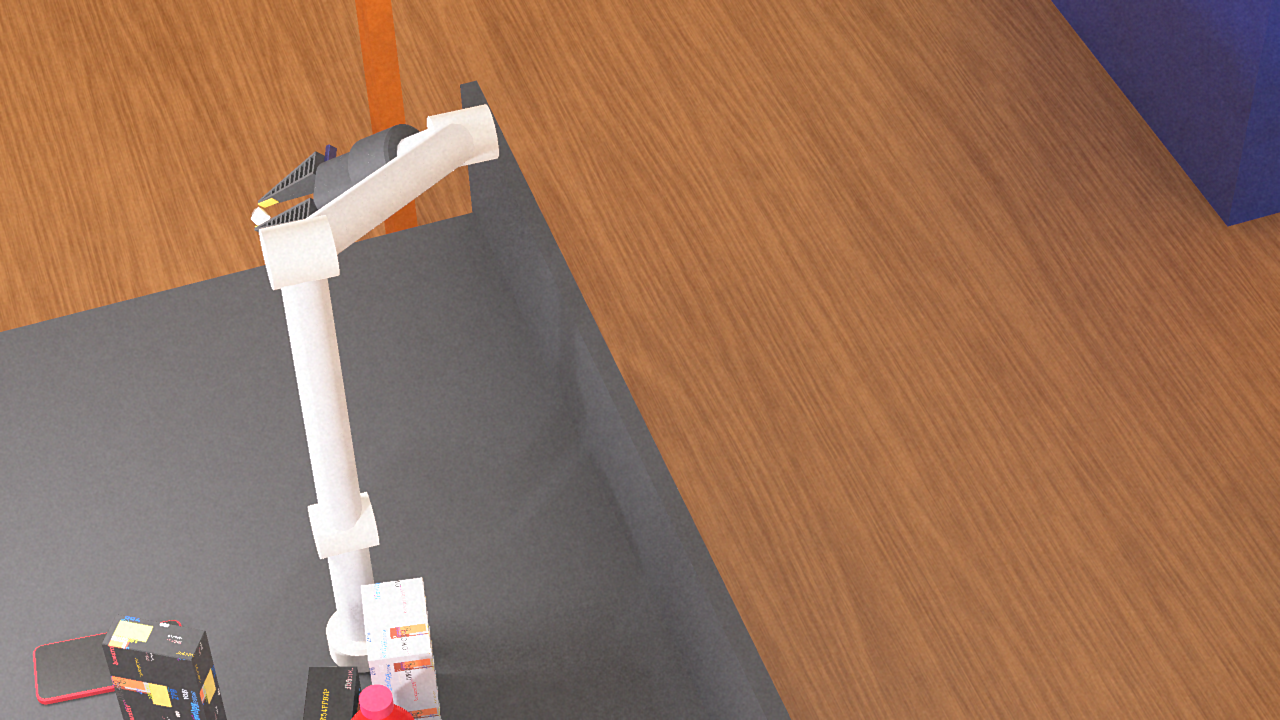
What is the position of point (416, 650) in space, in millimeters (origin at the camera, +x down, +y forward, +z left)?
(268, 2293, 207)

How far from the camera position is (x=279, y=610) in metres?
2.522

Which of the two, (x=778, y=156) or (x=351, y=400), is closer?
(x=351, y=400)

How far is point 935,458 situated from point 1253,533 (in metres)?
0.440

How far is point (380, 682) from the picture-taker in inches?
91.00

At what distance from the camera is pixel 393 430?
269.3 centimetres

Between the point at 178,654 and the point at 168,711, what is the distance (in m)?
0.092

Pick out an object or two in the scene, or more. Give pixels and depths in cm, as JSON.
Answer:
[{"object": "box", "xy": [401, 645], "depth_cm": 229.7}]

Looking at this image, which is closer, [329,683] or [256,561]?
[329,683]

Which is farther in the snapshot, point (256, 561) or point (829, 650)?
point (829, 650)

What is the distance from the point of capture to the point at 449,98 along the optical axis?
4027mm

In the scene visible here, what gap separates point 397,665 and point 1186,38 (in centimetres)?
193.5

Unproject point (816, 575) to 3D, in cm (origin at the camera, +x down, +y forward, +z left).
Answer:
(28.8, 331.2, -23.6)

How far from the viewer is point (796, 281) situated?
370.8 cm

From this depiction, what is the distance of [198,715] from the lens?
2.309 m

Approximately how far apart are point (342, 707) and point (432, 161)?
539mm

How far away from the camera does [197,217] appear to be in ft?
12.598

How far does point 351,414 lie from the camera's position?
8.895 ft
